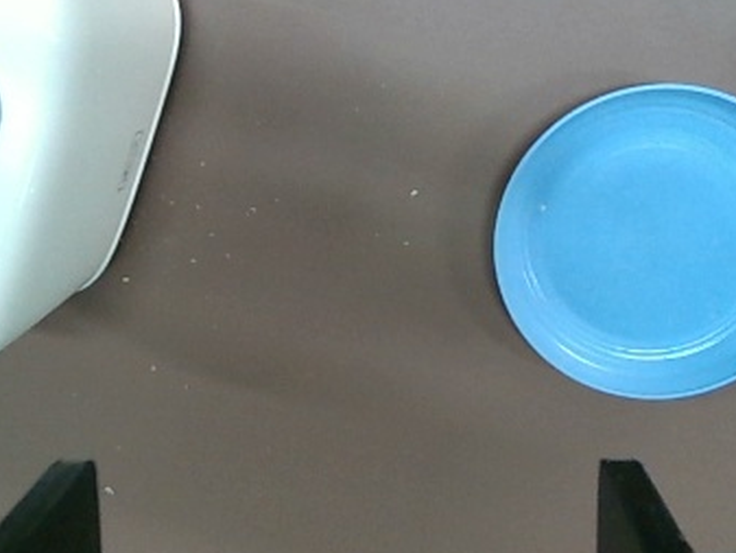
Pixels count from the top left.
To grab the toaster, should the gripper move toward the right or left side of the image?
Left.
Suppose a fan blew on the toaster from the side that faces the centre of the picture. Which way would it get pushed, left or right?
Left.
